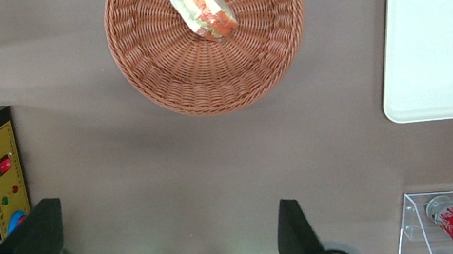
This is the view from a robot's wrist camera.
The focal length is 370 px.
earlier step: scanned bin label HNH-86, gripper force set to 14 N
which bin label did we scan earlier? HNH-86
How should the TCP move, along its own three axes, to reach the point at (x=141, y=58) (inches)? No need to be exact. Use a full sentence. Measured from the fingertips in the gripper frame, the point at (x=141, y=58) lies 3 inches left, 1 inch up and 17 inches forward.
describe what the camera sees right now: A gray tabletop with a round woven basket holding a wrapped food item at the top, a white tray at the upper right, a clear container with a can at the lower right, a yellow panel with buttons at the left, and dark gripper fingers at the bottom edge.
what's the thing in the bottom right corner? It's a clear container with a silver and red can in it.
